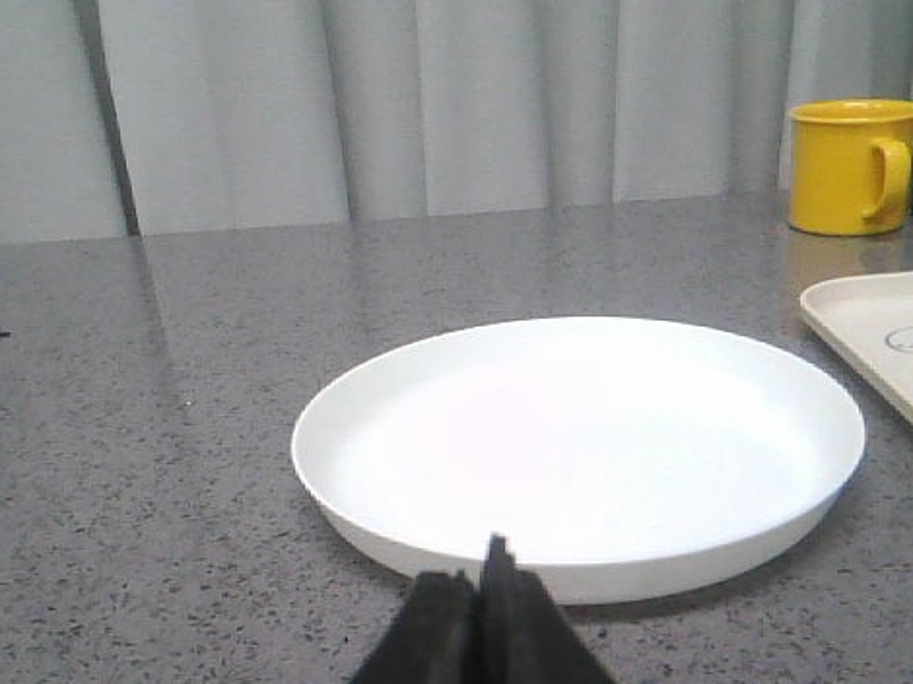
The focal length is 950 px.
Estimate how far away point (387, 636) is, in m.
0.10
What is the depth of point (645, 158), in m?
0.69
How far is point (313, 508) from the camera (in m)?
0.32
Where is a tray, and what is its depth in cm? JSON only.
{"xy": [645, 457], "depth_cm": 32.7}
